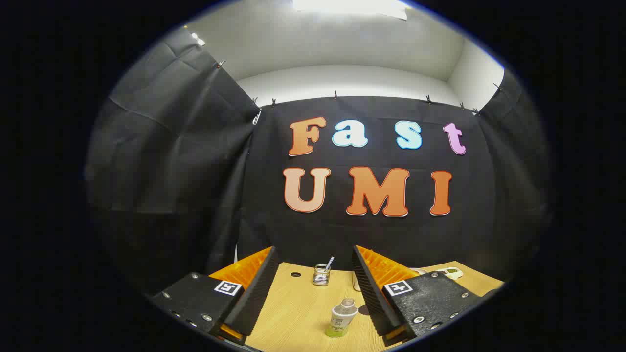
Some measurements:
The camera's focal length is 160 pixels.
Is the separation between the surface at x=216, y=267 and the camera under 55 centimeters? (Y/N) N.
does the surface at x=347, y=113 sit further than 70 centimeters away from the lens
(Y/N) Y.
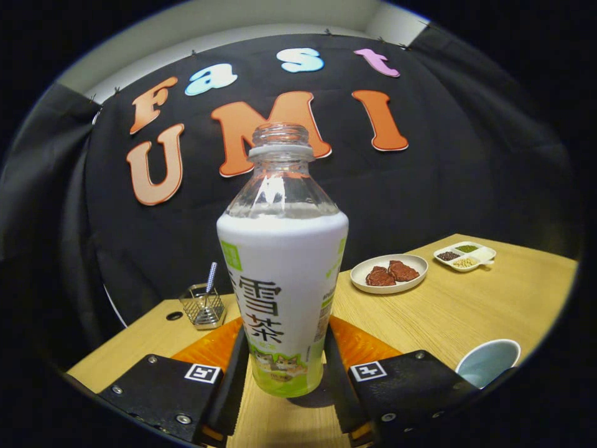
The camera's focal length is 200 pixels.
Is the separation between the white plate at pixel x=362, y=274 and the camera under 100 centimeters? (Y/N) Y.
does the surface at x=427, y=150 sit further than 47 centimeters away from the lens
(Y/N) Y.
